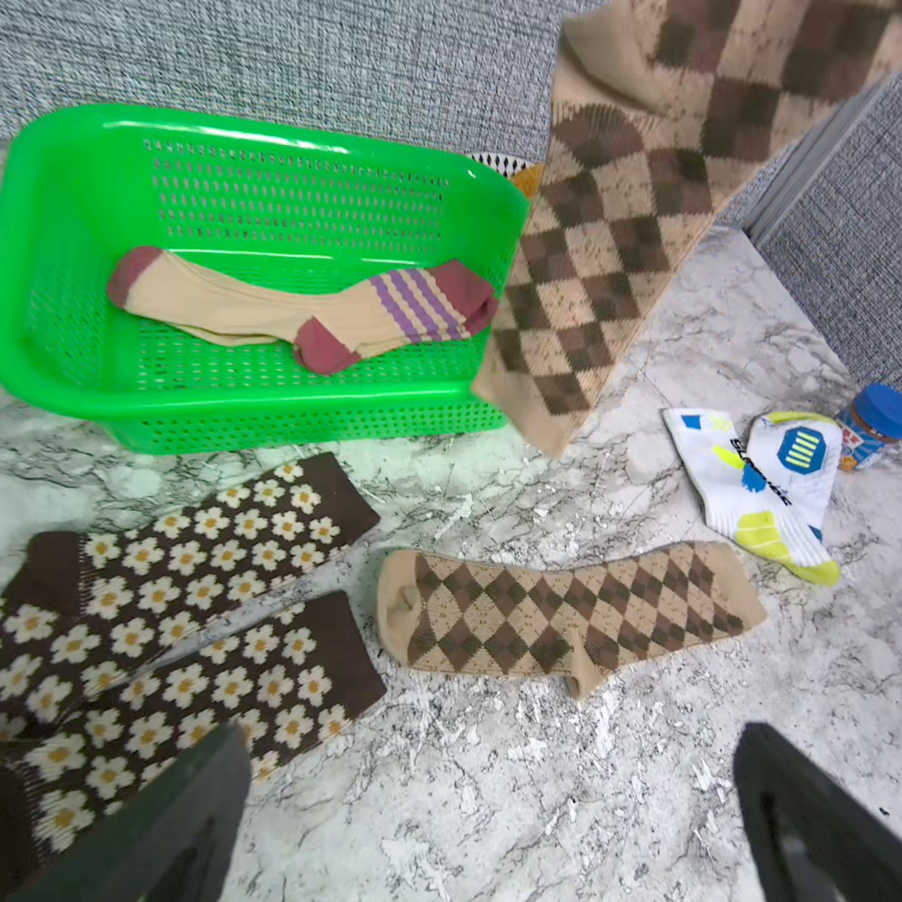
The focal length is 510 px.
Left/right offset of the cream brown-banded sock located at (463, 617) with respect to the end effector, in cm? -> It comes to 1.2 cm left.
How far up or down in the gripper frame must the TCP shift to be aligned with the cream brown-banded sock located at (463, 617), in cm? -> The gripper should go 15.5 cm down.
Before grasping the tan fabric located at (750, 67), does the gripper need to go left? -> no
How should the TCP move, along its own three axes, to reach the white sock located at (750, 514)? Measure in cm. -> The gripper should go 24.3 cm right, 15.8 cm down and 32.6 cm forward.
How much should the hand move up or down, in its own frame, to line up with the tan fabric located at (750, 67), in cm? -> For the arm to point straight at the tan fabric located at (750, 67), its up/down shift in the tool frame is 12.1 cm up.
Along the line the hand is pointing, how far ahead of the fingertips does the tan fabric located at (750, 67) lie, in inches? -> 5.4 in ahead.
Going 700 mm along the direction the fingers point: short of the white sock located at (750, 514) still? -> no
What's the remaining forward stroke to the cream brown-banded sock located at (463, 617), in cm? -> 19.9 cm or so.
